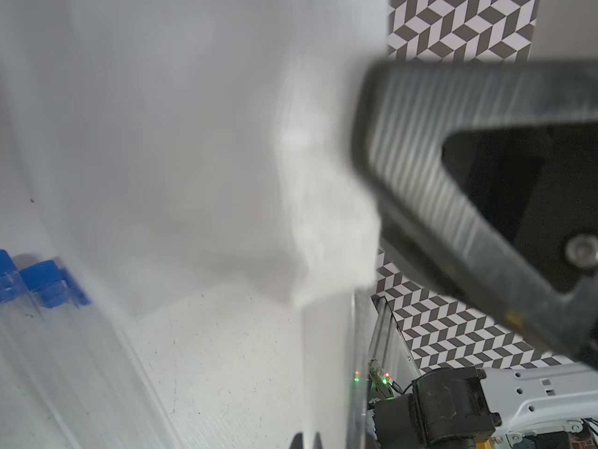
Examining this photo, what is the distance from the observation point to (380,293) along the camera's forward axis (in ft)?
2.063

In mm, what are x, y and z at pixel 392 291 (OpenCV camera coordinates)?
(195, 132, 620)

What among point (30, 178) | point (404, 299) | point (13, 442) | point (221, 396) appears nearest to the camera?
point (13, 442)

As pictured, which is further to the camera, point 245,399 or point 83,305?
point 245,399

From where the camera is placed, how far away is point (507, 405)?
0.296m

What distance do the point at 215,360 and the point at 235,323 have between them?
0.037 metres

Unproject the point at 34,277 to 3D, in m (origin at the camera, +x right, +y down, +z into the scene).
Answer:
(-0.128, 0.025, 0.157)

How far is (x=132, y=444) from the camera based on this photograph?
16.2 cm

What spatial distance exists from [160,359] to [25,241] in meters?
0.093

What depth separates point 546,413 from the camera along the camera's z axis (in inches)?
11.35

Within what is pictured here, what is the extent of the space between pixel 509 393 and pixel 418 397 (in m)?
0.093

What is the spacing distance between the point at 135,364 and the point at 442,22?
1.923 ft

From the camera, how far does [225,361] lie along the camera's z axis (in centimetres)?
23.5

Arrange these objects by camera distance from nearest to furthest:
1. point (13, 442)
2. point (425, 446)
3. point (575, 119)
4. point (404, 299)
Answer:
point (575, 119) < point (13, 442) < point (425, 446) < point (404, 299)

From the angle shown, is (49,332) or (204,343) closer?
(49,332)

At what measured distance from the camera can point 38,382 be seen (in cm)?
14.4

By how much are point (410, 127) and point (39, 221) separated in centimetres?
20.1

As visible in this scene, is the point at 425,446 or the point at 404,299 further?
the point at 404,299

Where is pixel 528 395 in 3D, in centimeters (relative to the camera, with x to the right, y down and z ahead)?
(24.1, 16.7, 29.5)

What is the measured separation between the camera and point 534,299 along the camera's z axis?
0.064 metres

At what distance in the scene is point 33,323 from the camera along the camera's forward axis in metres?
0.153

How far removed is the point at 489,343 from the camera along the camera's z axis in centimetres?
57.3

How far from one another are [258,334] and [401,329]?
1.463ft
